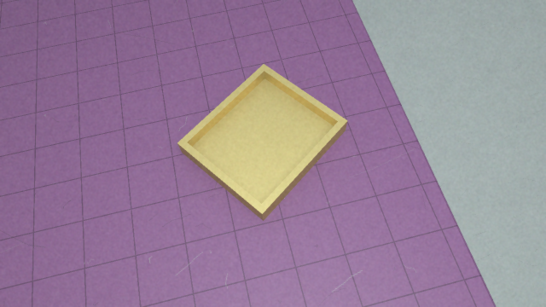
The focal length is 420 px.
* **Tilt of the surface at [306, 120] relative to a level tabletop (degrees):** 0
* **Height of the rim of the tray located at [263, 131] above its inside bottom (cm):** 0.8
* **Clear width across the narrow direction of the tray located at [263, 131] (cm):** 6.0
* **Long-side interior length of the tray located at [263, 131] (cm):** 7.0
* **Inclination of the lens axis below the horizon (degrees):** 63
